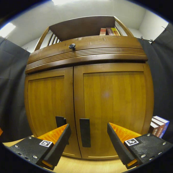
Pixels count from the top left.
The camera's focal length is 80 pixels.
For point (63, 52) and the shoe cabinet located at (88, 101), which is farther from the camera? Answer: Point (63, 52)
Looking at this photo, what's the depth of point (54, 58) (inches)? Answer: 11.0 in
I need the actual distance from point (54, 58) to the shoe cabinet located at (88, 101), not the on-screen one. Give it in inches. Answer: 9.1 in
